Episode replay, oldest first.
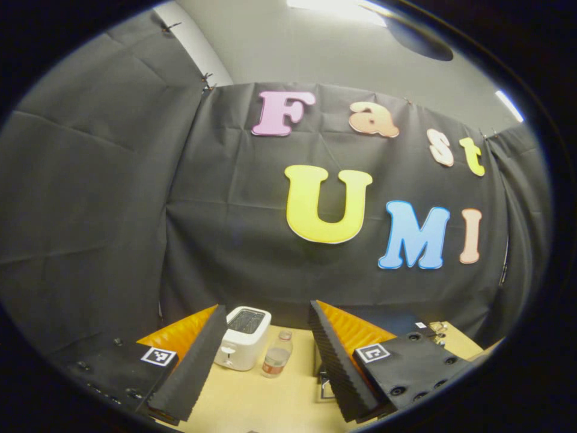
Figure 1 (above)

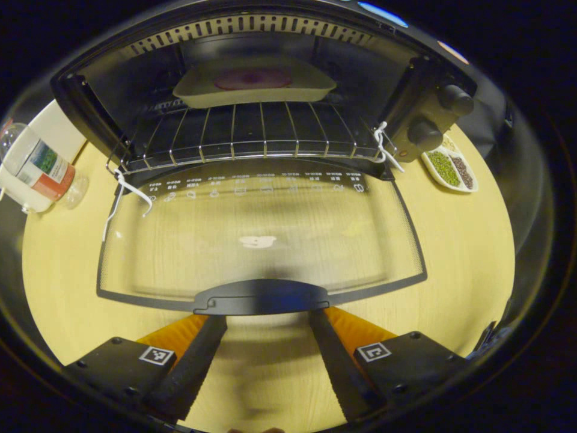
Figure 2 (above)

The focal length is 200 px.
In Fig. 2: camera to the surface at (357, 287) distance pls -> The photo places the surface at (357, 287) at a depth of 15.1 cm.
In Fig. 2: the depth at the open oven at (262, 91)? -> The range from the camera to the open oven at (262, 91) is 14.6 cm.
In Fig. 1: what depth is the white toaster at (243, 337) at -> The estimated depth of the white toaster at (243, 337) from the camera is 40.0 cm.
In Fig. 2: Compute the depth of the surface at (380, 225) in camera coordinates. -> Measured from the camera, the surface at (380, 225) is 17.6 cm away.
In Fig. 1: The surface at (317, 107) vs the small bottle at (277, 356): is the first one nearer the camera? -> No.
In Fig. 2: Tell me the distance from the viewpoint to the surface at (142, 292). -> The distance between the lens and the surface at (142, 292) is 12.4 cm.
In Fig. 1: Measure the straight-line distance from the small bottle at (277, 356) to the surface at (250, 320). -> The segment joining the small bottle at (277, 356) and the surface at (250, 320) has a length of 17.5 cm.
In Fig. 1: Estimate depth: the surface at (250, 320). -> The depth of the surface at (250, 320) is 50.5 cm.
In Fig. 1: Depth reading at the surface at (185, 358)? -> The distance between the camera and the surface at (185, 358) comes out to 6.2 cm.
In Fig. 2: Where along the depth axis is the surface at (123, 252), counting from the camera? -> The surface at (123, 252) lies at roughly 13.5 cm from the camera.
